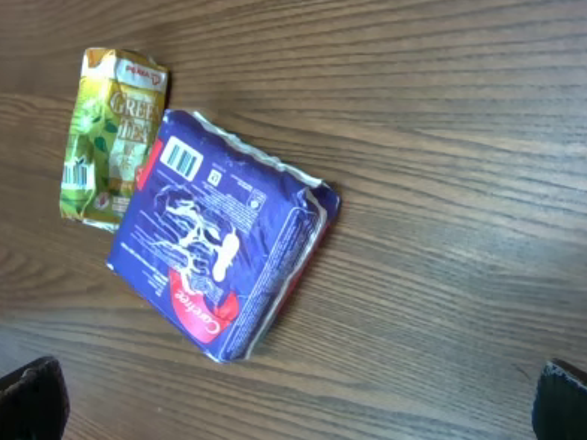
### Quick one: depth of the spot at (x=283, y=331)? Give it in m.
0.342 metres

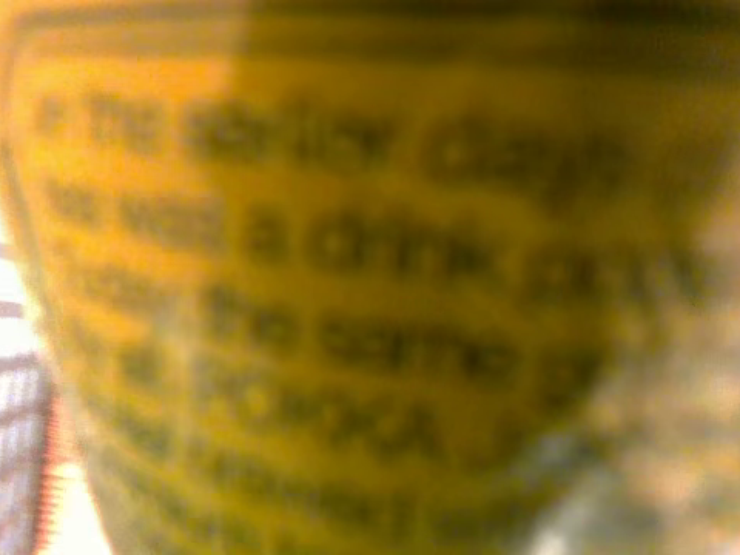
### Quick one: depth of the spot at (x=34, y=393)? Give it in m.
0.372 metres

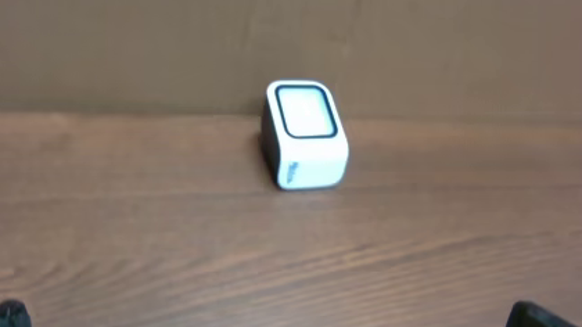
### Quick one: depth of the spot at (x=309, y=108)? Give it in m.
0.575 metres

